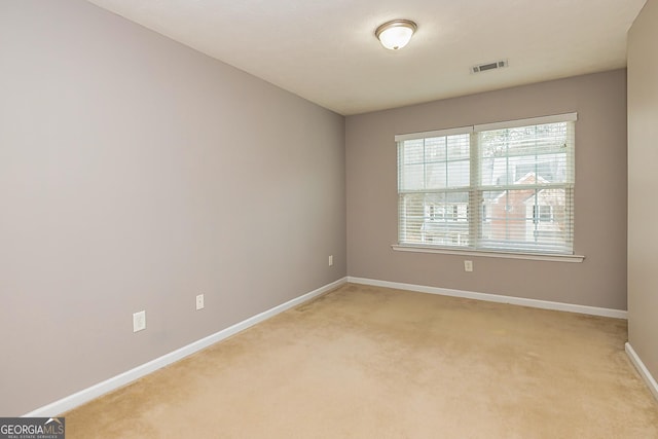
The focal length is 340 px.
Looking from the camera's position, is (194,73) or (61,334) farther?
(194,73)

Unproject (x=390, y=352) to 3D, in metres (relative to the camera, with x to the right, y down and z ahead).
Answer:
(0.48, 1.04, 2.68)

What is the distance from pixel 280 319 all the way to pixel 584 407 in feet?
8.08

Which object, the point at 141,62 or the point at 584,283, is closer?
the point at 141,62

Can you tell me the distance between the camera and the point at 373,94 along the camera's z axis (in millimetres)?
3900

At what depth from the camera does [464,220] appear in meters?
4.16

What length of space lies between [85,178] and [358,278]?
11.7ft

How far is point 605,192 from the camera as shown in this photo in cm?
339

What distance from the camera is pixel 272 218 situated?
356cm

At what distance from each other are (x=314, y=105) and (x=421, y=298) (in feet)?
8.81

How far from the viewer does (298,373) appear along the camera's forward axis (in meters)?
2.36

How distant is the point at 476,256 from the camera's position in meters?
4.07

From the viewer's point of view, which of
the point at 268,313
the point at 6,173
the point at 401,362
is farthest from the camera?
the point at 268,313

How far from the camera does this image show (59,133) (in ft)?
6.37

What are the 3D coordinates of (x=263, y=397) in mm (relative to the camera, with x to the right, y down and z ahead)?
(-394, 1075, 2068)

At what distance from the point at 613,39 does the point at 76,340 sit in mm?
4311

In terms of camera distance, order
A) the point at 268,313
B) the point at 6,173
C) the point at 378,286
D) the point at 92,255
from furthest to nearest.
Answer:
the point at 378,286, the point at 268,313, the point at 92,255, the point at 6,173

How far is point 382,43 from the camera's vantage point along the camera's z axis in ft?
8.34

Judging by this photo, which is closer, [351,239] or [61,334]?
[61,334]

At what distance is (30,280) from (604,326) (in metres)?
4.38

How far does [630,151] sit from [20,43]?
12.7 ft

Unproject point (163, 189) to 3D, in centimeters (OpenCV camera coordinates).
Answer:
(-121, -22, 251)

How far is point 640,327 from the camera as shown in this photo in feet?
7.54
